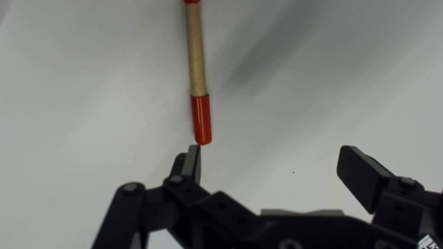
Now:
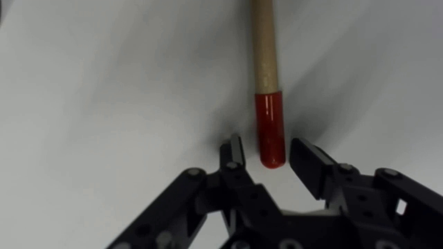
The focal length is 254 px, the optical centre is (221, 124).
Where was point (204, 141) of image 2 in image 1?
[156, 126]
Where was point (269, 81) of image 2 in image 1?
[199, 88]
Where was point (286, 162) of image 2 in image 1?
[214, 140]
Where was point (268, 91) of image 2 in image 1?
[199, 94]
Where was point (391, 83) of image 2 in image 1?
[281, 90]
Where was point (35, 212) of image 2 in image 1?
[23, 178]
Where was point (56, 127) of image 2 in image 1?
[40, 114]
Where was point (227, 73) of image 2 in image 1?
[172, 79]
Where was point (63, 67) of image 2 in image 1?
[44, 70]
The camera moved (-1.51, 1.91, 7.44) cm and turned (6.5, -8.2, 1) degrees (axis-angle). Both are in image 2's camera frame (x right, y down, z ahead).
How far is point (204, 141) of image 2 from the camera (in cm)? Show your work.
In image 1: (156, 126)
Lens distortion: small
Corrected for the turn = (156, 126) rotated by (-6.5, 8.2, -1) degrees = (194, 155)
Shift in y = 155 − 141 = 14 px
Pixels from centre = 155 − 124 = 31 px
Depth = (focal length × move down − pixels from centre × move ahead) / shift = (254 × 1.91 − 31 × 7.44) / 14 = (485.14 − 230.64) / 14 = 254.5 / 14 = 18.2 cm
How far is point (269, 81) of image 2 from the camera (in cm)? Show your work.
In image 1: (199, 88)
Lens distortion: small
Corrected for the turn = (199, 88) rotated by (-6.5, 8.2, -1) degrees = (235, 117)
Shift in y = 117 − 81 = 36 px
Pixels from centre = 117 − 124 = -7 px
Depth = (focal length × move down − pixels from centre × move ahead) / shift = (254 × 1.91 − (-7) × 7.44) / 36 = (485.14 − (-52.08)) / 36 = 537.22 / 36 = 14.9 cm
